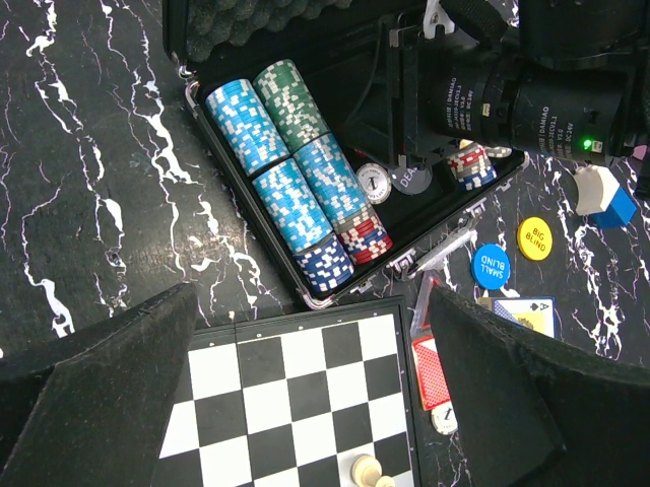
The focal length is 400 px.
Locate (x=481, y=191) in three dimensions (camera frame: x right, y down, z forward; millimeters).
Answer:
(164, -55, 395)

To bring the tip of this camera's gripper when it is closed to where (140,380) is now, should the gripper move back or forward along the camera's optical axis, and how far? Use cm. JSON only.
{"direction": "back", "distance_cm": 4.6}

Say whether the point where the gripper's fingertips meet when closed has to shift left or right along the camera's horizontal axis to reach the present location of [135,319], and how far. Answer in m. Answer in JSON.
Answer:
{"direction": "left", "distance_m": 0.046}

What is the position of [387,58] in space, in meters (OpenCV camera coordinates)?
(0.043, -0.117, 0.246)

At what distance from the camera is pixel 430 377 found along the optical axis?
375 mm

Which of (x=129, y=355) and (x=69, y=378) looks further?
(x=129, y=355)

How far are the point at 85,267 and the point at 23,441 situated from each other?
0.266 meters

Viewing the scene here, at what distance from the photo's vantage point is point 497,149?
1.326ft

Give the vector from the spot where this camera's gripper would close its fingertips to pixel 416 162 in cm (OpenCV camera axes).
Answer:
(7.0, -7.6, 12.4)

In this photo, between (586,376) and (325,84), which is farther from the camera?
(325,84)

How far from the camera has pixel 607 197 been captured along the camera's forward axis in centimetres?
47.1

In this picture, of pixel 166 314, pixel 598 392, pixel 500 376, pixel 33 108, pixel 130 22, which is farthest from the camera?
pixel 130 22

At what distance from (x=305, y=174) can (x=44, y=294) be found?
21.6 cm

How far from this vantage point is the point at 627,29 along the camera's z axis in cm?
16.2

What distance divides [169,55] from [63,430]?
0.279 metres

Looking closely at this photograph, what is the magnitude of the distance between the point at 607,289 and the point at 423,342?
0.301 meters

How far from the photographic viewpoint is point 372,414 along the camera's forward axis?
346 millimetres

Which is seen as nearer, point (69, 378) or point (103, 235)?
point (69, 378)

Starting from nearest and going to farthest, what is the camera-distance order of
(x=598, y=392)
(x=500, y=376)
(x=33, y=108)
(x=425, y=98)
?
(x=598, y=392)
(x=500, y=376)
(x=425, y=98)
(x=33, y=108)

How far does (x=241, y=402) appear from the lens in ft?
1.009

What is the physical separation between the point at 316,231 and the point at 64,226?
18.9 centimetres

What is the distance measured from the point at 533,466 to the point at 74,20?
0.397 metres

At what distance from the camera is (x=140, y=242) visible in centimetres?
31.2

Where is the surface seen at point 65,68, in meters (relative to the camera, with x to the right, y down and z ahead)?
(-0.195, -0.138, 0.304)

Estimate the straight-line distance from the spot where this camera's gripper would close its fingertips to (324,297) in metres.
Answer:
0.177

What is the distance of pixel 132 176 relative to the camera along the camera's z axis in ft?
1.032

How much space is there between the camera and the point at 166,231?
319 millimetres
